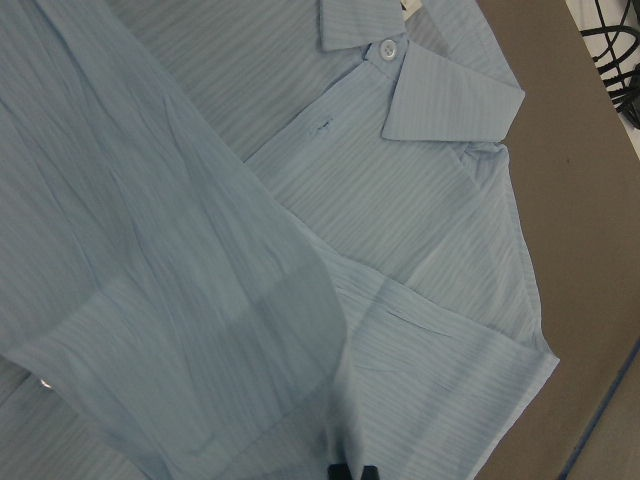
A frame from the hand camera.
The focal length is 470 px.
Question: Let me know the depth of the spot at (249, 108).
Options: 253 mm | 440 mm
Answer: 253 mm

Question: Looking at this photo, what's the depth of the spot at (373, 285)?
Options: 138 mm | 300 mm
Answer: 300 mm

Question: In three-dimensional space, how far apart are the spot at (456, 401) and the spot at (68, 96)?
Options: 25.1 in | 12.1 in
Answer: 12.1 in

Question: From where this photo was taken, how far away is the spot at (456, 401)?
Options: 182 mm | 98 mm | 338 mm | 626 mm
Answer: 338 mm

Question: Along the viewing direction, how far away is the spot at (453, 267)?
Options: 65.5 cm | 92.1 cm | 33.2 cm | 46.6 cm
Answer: 33.2 cm

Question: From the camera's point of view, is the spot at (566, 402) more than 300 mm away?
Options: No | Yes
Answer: Yes

